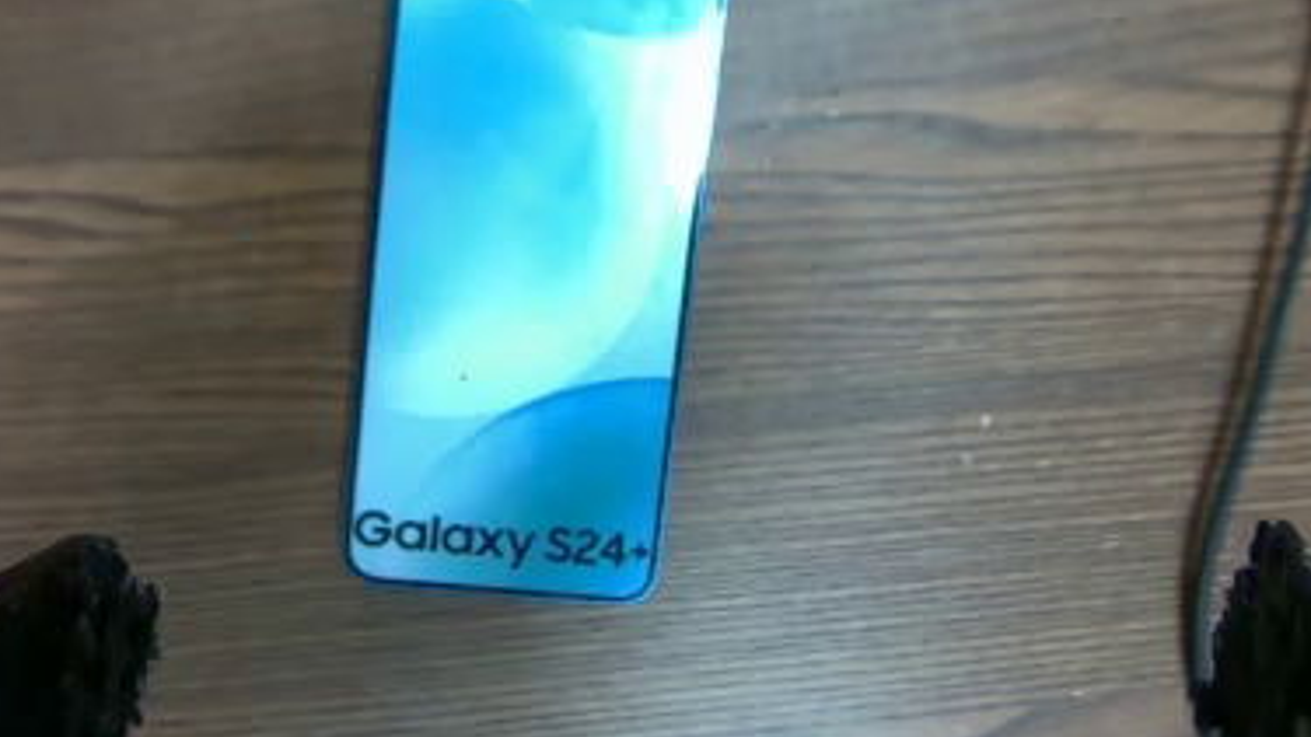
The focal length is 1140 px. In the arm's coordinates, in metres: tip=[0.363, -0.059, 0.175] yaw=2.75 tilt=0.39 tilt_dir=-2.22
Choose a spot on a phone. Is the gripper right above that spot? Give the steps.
Phone: pixel (554, 29)
Spot straight below the gripper: (623, 286)
Offset right in the image ≈ -0.015 m
Offset up in the image ≈ 0.060 m
Image right, in the arm's axes = (cos(yaw), sin(yaw)) = (cos(2.75), sin(2.75)) = (-0.924, 0.382)
Image up, in the arm's axes = (-sin(yaw), cos(yaw)) = (-0.382, -0.924)
Move = offset right × image right + offset up × image up = -0.015 × (-0.924, 0.382) + 0.060 × (-0.382, -0.924) = (-0.009, -0.061) m
Goal = tip + move = (0.363, -0.059) + (-0.009, -0.061) = (0.354, -0.120) m
Length of the move = √((-0.009)² + (-0.061)²) = 0.062 m
Lined up (within 0.02 m)? 0.062 ≥ 0.02, so no
